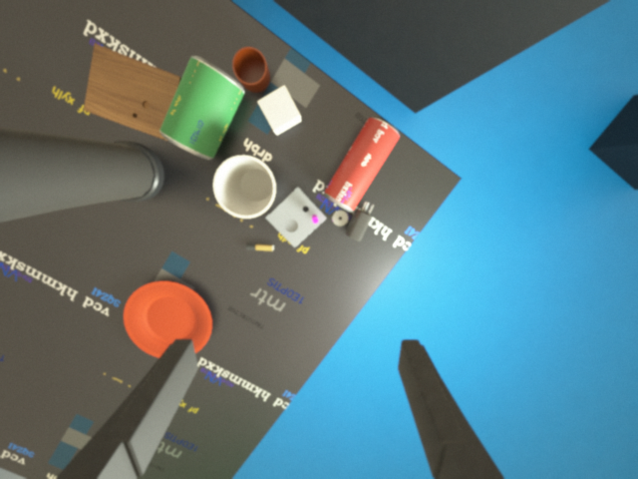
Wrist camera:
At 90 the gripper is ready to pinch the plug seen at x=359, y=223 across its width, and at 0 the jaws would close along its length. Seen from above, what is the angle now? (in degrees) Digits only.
66

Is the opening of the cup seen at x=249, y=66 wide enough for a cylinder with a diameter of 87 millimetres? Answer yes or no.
no

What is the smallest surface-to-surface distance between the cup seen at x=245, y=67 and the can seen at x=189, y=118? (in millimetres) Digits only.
5

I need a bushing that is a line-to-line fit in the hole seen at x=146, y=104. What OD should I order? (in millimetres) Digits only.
11

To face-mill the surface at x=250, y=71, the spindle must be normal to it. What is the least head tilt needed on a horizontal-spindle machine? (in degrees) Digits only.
90

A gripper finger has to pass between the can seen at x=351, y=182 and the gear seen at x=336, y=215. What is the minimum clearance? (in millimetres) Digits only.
6

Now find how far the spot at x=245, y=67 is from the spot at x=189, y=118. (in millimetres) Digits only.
124

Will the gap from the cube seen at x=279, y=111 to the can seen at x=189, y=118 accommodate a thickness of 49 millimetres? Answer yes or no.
no

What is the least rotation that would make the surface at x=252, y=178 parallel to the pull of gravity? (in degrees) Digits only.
90

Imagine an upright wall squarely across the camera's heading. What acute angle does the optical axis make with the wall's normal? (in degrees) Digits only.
77

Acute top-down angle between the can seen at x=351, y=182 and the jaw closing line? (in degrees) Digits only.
59

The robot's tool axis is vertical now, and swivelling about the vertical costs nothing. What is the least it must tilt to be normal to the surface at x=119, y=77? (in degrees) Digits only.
0

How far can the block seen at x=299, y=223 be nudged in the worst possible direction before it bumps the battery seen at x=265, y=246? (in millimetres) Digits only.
27

